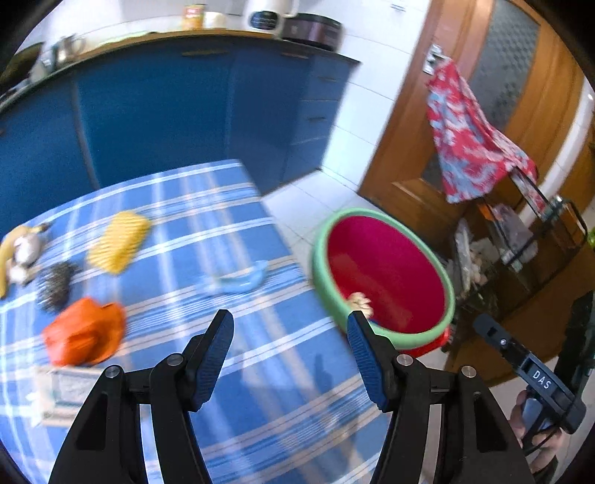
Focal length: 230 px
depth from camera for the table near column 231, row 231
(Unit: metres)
0.277 m
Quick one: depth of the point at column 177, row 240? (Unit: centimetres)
25.2 cm
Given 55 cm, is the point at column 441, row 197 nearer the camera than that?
nope
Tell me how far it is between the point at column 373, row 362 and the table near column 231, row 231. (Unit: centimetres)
23.7 cm
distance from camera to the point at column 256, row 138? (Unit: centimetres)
83.6 cm
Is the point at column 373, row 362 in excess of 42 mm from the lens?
yep
